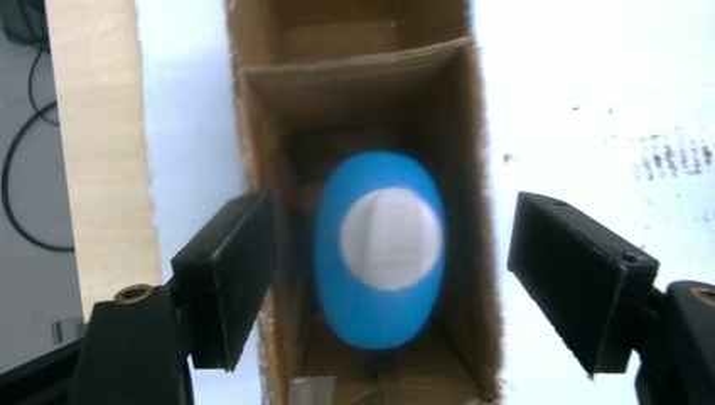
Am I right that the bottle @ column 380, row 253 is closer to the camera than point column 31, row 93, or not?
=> Yes.
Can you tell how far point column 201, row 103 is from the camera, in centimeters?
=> Approx. 31.3 cm.
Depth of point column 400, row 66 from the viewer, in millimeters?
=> Approx. 156 mm.
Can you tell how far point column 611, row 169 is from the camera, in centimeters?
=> Approx. 31.8 cm.
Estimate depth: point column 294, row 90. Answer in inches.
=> Approx. 6.7 in.
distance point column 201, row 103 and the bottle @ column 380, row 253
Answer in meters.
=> Approx. 0.260 m.
